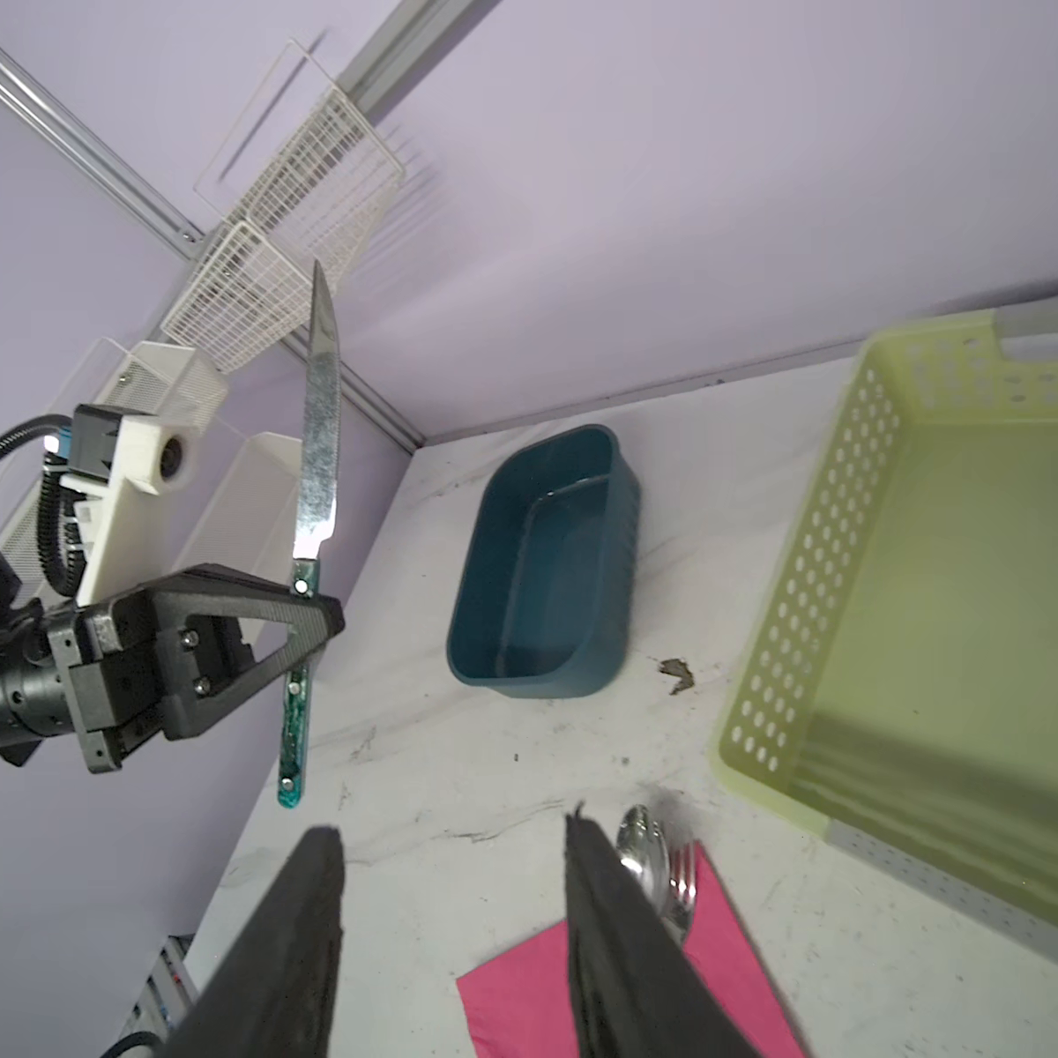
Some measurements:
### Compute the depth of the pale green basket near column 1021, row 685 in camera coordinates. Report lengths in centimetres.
31.4 centimetres

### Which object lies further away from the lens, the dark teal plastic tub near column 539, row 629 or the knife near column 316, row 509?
the dark teal plastic tub

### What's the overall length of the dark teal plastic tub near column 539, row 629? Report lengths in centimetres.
25.4 centimetres

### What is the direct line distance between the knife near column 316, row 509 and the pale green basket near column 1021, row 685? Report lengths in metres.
0.375 metres

